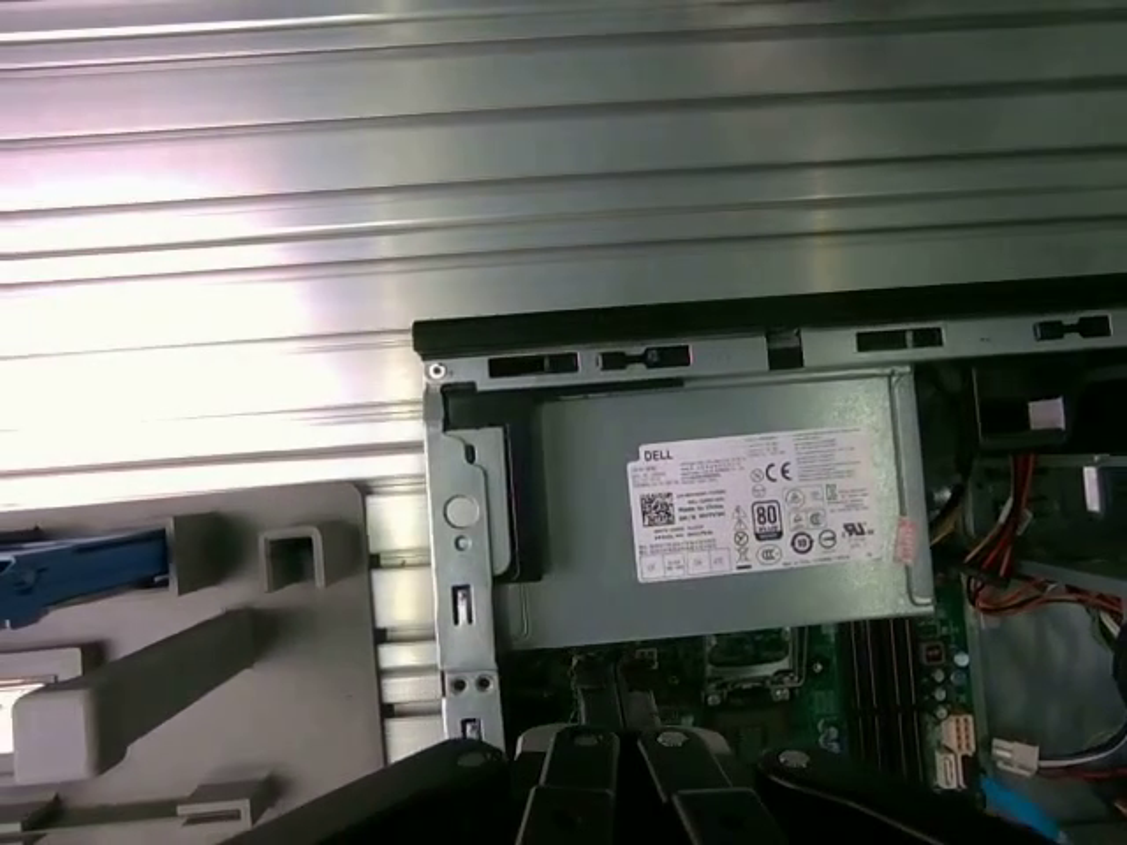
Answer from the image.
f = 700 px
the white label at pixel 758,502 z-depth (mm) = 217
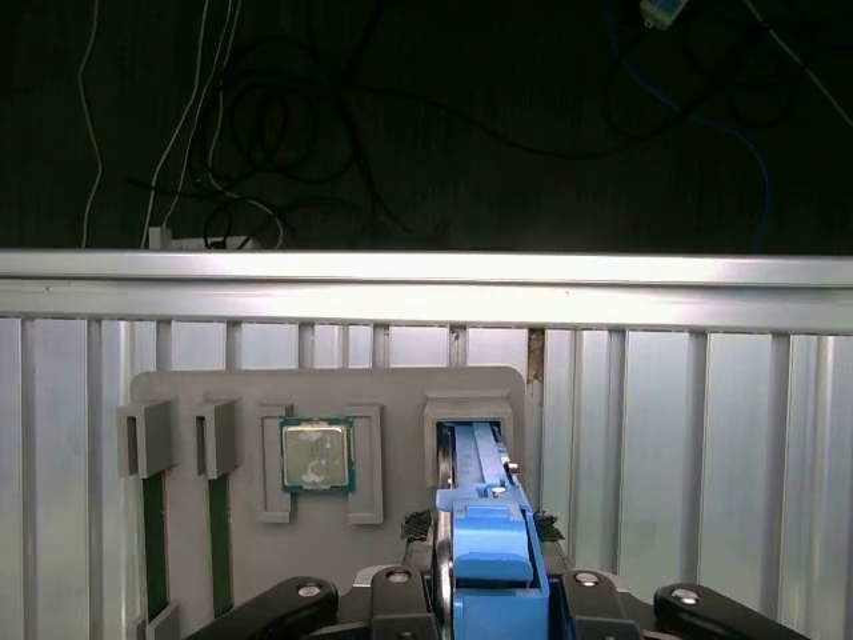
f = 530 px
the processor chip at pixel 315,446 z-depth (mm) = 257
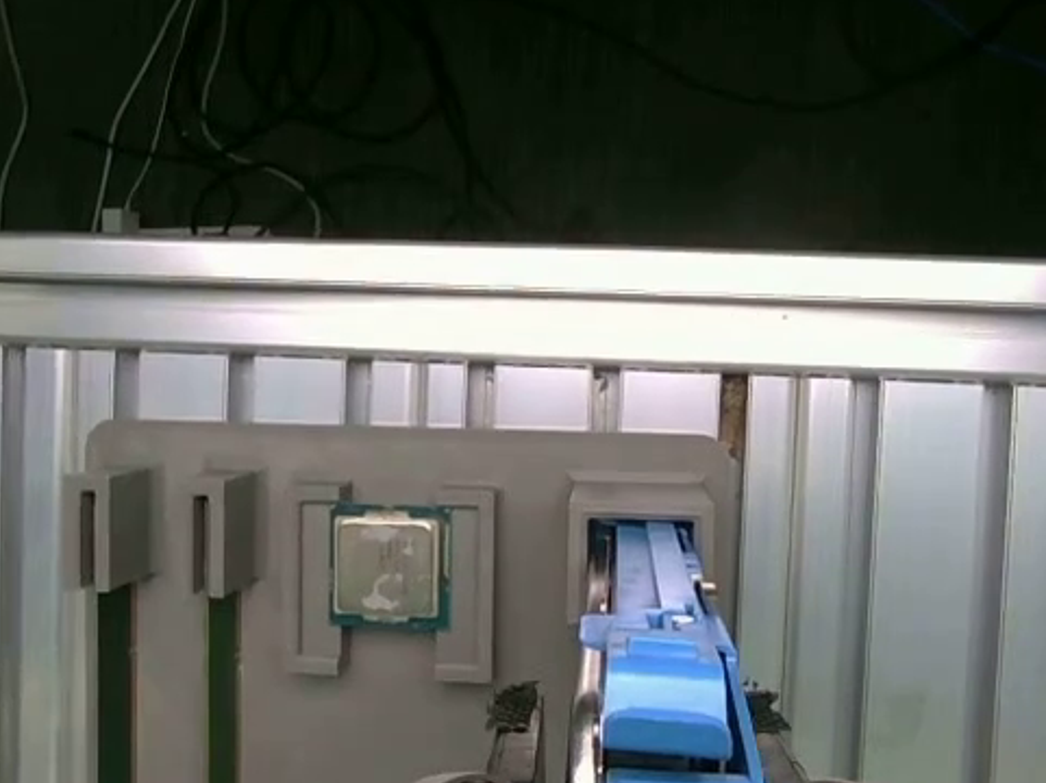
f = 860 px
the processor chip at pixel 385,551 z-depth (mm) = 256
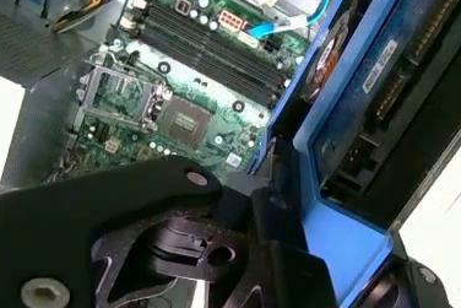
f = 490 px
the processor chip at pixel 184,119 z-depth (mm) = 458
